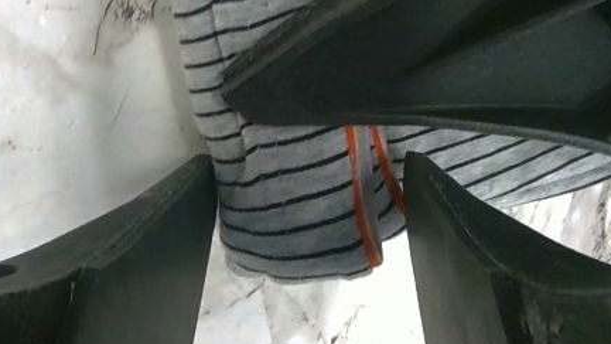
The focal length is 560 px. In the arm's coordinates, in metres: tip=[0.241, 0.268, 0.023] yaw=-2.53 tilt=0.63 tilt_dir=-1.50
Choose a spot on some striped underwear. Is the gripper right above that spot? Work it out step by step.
Striped underwear: pixel (311, 196)
Where the gripper would land: (306, 165)
Offset right in the image ≈ -0.005 m
Offset up in the image ≈ 0.002 m
Image right, in the arm's axes = (cos(yaw), sin(yaw)) = (cos(-2.53), sin(-2.53)) = (-0.819, -0.574)
Image up, in the arm's axes = (-sin(yaw), cos(yaw)) = (0.574, -0.819)
Move = offset right × image right + offset up × image up = -0.005 × (-0.819, -0.574) + 0.002 × (0.574, -0.819) = (0.005, 0.001) m
Goal = tip + move = (0.241, 0.268) + (0.005, 0.001) = (0.246, 0.269) m
Length of the move = √(0.005² + 0.001²) = 0.005 m
Lined up (within 0.02 m)? 0.005 < 0.02, so yes
